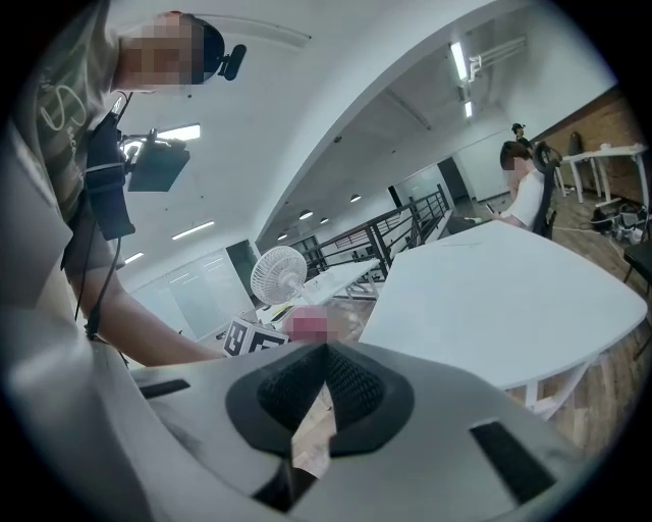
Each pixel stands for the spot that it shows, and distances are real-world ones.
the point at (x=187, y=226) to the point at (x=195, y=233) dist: 0.3 m
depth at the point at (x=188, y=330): 3.6 m
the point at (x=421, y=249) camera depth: 0.7 m
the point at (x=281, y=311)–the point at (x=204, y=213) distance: 5.2 m
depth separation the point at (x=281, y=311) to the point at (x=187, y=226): 3.1 m
